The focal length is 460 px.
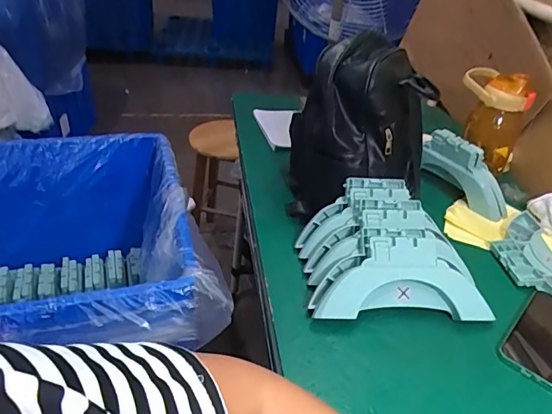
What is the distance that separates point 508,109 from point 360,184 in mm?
359

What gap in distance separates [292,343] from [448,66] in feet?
3.167

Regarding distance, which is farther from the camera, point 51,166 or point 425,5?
point 425,5

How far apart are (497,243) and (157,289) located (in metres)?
0.566

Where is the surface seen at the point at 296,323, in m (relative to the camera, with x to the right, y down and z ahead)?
(0.029, 0.161, 0.640)

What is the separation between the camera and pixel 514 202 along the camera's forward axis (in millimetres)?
942

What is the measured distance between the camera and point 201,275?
0.728m

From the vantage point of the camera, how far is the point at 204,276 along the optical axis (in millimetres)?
729

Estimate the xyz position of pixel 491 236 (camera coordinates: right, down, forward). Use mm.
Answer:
(396, 53, 852)

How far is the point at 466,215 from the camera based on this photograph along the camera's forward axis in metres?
0.883

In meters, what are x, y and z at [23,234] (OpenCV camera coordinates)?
(-0.550, 0.060, 1.012)

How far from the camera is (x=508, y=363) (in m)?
0.609

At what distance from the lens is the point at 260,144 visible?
3.417 feet

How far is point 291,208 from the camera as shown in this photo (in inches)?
32.30

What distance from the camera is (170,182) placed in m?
0.932

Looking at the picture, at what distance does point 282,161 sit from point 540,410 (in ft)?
2.027

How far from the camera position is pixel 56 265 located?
3.444 ft

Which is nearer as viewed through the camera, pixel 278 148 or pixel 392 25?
pixel 278 148

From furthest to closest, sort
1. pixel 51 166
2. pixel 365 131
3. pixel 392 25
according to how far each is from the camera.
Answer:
pixel 392 25
pixel 51 166
pixel 365 131

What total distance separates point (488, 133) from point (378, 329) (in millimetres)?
513

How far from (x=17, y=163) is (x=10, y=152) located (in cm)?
3.0

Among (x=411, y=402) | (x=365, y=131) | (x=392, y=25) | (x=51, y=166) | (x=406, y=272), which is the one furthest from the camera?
(x=392, y=25)

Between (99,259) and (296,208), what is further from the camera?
(99,259)
